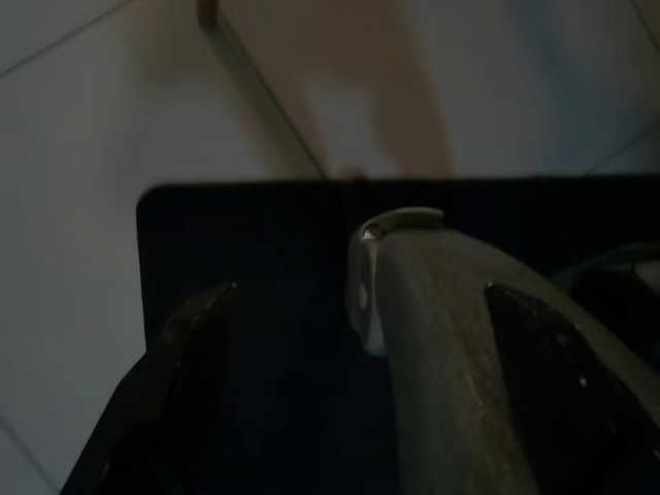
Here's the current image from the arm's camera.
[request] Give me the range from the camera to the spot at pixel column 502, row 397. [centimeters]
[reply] 10.5 cm
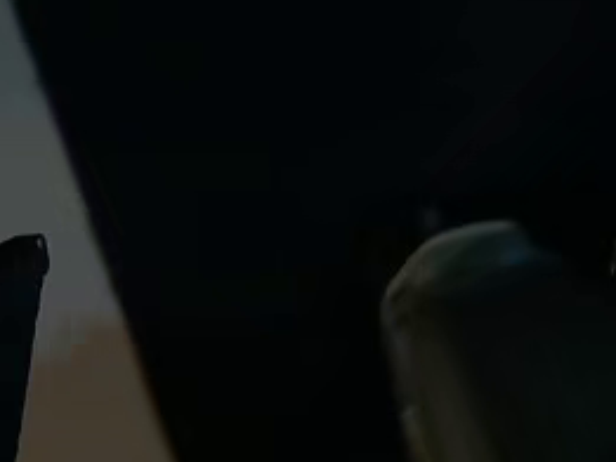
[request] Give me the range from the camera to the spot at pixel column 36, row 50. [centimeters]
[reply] 57.2 cm
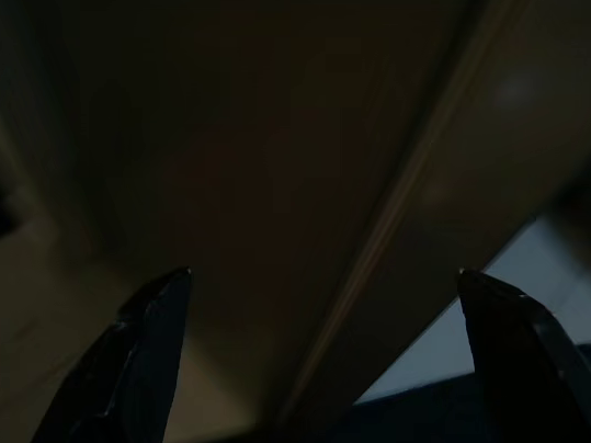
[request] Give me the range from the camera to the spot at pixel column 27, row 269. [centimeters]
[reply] 88.8 cm
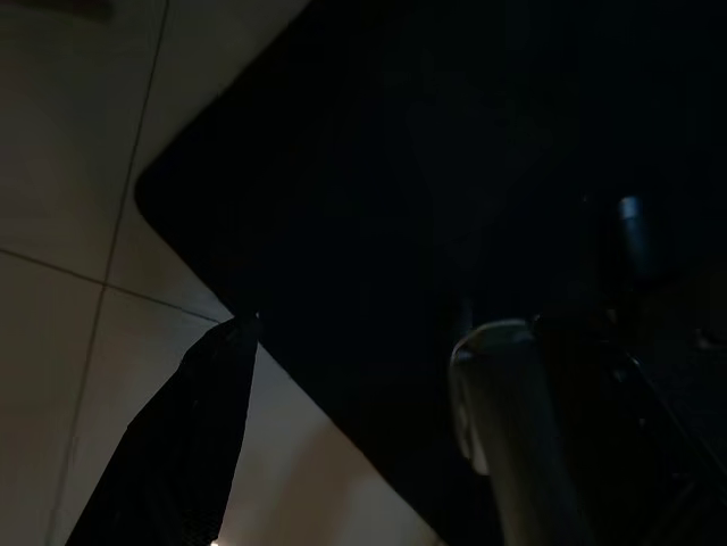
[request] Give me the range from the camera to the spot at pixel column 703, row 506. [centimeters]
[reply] 6.2 cm
